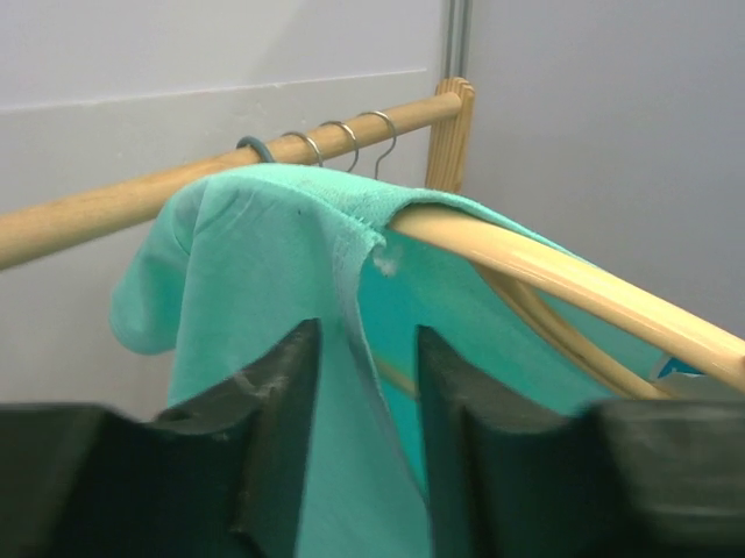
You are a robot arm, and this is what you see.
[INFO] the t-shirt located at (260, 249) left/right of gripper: left
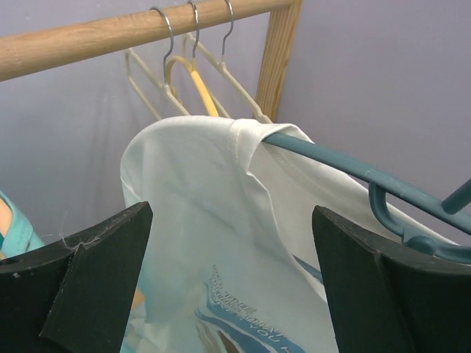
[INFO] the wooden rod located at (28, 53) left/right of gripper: left
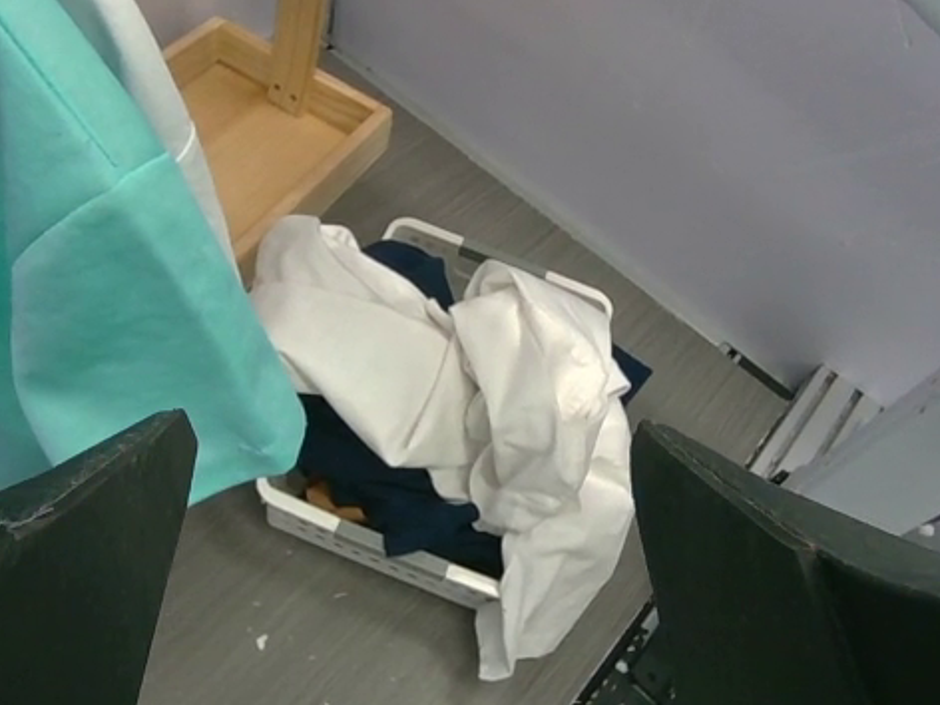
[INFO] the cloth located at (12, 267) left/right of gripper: left
